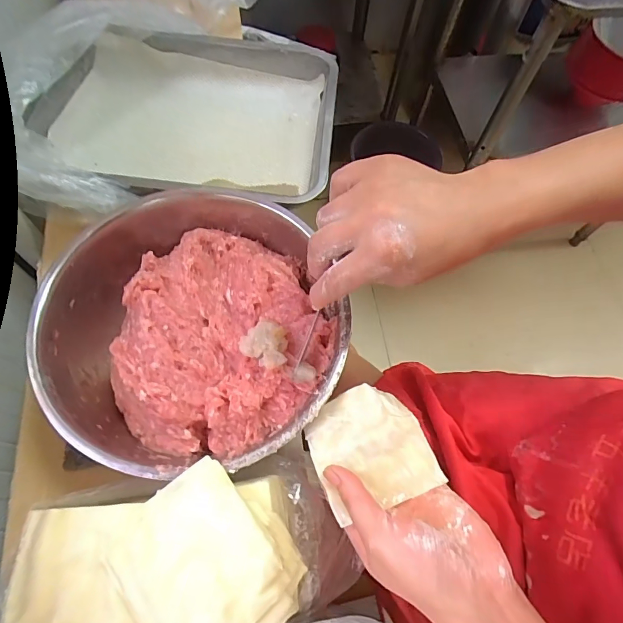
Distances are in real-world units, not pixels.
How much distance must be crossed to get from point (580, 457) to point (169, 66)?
0.633 metres

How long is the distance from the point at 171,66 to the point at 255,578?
0.578 metres

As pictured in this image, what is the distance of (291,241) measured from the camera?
38.1 centimetres

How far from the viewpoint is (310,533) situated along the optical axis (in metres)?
0.303

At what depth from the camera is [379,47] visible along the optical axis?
5.174 feet

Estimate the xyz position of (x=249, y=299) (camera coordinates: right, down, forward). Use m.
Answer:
(-0.052, -0.010, 0.340)

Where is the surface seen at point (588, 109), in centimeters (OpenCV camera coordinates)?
(71.2, -51.9, 104.4)

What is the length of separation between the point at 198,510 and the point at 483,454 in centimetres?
30.7

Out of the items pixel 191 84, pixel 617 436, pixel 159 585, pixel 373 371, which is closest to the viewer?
pixel 159 585

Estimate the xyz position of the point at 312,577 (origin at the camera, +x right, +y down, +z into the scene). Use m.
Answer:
(0.001, 0.191, 0.291)

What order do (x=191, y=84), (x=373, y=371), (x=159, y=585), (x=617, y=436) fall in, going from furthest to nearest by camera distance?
(x=191, y=84)
(x=373, y=371)
(x=617, y=436)
(x=159, y=585)

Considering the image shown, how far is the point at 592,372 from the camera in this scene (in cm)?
134.9

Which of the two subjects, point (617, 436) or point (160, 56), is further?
point (160, 56)

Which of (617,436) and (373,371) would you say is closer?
(617,436)

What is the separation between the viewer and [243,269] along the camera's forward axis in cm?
35.2

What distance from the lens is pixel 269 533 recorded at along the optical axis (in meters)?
0.259

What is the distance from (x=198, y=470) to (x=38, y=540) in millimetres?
111

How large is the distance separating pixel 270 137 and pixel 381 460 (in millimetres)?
409

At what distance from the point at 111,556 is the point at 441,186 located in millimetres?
315

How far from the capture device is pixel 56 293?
1.070ft

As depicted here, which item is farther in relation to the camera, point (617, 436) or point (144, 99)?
point (144, 99)

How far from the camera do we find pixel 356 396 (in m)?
0.314

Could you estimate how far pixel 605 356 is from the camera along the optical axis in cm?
131.2
